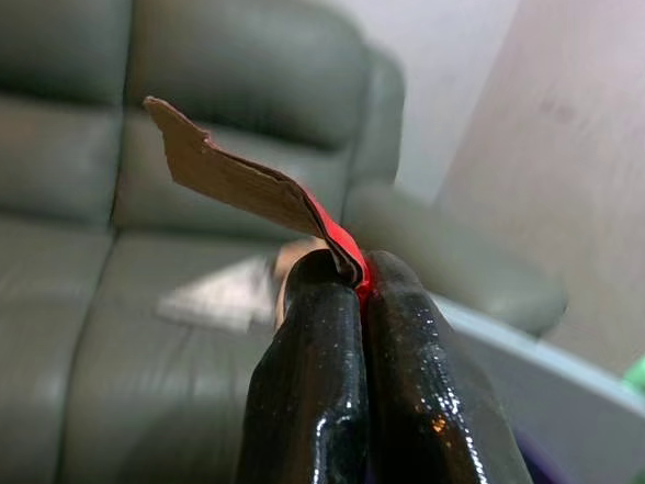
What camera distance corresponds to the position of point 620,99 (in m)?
1.034

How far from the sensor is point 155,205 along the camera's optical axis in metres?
0.890

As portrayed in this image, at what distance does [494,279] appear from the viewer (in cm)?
81.1

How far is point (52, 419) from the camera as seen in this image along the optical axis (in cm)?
51.0

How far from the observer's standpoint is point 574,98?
1147 millimetres

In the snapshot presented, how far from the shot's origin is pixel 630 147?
997 mm

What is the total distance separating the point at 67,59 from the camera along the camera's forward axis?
83.9cm

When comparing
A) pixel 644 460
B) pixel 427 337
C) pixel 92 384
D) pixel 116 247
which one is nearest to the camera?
pixel 427 337

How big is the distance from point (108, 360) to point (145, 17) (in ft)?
2.209

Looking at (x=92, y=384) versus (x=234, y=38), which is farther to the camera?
(x=234, y=38)

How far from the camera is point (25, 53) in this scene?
818mm

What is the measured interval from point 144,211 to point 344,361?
35.70 inches

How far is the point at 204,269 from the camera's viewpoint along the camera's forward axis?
32.37 inches

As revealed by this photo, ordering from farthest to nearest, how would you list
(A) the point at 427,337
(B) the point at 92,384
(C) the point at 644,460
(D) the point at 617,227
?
(D) the point at 617,227
(B) the point at 92,384
(C) the point at 644,460
(A) the point at 427,337

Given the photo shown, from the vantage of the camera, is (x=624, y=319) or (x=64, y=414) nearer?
(x=64, y=414)

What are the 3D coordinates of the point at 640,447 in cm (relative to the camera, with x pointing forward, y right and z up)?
(44.4, 31.5, -20.3)

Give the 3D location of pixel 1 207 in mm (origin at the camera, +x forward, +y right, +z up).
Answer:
(820, -597, 63)

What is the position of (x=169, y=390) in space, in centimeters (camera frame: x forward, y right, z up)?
(56.2, -19.3, -18.7)

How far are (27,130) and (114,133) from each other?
0.151 metres

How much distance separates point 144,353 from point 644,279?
975 mm

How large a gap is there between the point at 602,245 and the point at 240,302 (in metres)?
0.835

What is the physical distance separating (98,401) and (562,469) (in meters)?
0.526

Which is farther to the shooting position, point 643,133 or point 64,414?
point 643,133
